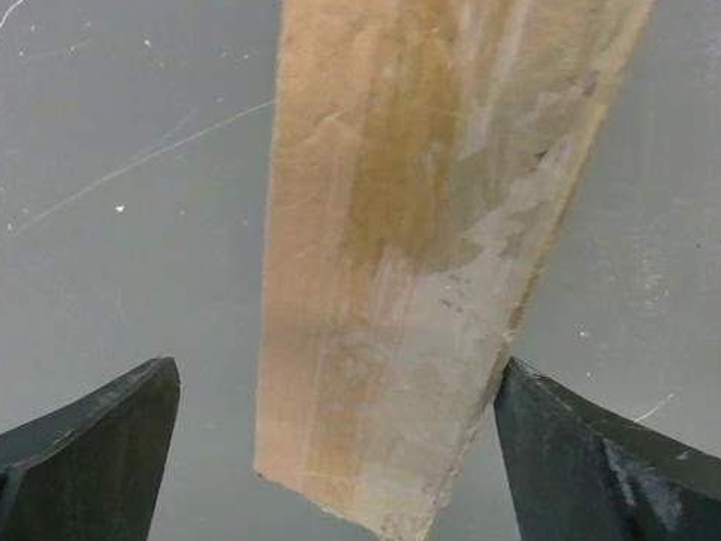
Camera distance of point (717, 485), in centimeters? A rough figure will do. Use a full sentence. In this image, the depth of point (717, 485) is roughly 7cm.
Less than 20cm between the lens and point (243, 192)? No.
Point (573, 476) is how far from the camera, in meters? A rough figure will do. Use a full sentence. The estimated depth of point (573, 476) from the camera is 0.10m.
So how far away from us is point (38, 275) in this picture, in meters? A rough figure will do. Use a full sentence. The range from the camera to point (38, 275) is 0.43m.
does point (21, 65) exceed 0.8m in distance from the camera No.
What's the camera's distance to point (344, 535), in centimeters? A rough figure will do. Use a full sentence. Point (344, 535) is at a depth of 36cm.
